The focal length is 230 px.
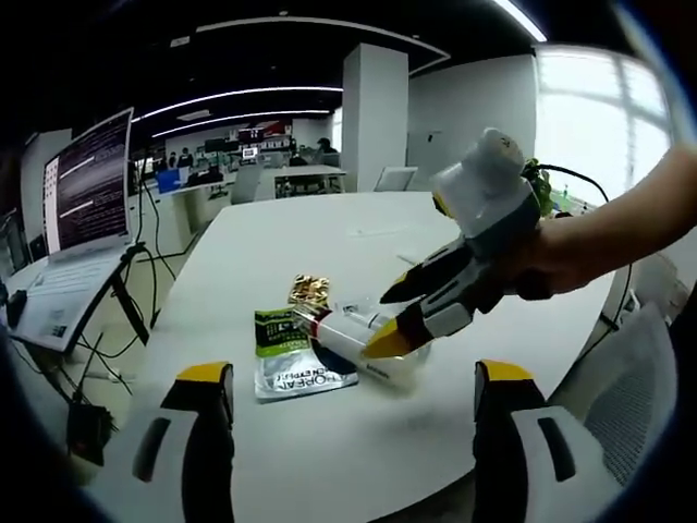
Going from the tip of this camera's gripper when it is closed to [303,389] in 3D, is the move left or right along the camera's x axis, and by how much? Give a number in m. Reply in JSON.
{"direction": "left", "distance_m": 0.054}

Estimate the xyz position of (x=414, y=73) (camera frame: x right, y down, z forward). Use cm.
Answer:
(109.8, -338.3, 303.1)

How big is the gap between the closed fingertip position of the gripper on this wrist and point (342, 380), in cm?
14.5

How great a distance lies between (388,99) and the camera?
2.53 m

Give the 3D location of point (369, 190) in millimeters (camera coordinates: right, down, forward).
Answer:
(220, -969, 3052)

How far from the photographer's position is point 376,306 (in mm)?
368

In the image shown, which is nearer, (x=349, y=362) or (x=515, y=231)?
(x=515, y=231)

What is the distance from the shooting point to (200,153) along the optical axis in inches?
176.68

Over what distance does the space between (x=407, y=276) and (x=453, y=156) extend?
3.34m

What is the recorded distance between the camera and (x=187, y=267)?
18.17 inches

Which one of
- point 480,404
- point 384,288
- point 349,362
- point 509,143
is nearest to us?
point 480,404

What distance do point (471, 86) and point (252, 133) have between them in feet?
14.75

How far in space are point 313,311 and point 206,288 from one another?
25.9 centimetres

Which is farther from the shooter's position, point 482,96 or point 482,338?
point 482,96

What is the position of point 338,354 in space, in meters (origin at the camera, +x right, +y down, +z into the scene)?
(-0.019, 0.114, 0.264)

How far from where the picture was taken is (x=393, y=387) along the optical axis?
0.23 meters

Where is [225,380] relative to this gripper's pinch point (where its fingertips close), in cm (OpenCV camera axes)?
(-5.3, 0.2, -4.5)

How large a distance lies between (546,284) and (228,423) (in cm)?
22.9

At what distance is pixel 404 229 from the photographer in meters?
0.70

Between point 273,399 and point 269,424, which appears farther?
point 273,399

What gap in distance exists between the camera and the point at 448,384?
0.758 feet

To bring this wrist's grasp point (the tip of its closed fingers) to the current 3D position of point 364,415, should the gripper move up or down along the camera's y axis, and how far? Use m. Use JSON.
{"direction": "down", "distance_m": 0.111}

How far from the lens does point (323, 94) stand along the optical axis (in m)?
5.11

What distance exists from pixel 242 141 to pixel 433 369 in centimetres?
569.4

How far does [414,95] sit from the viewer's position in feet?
10.60

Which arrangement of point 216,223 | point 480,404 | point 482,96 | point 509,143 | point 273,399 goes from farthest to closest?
point 482,96 > point 216,223 > point 273,399 > point 509,143 > point 480,404

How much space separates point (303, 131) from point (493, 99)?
5.29 m
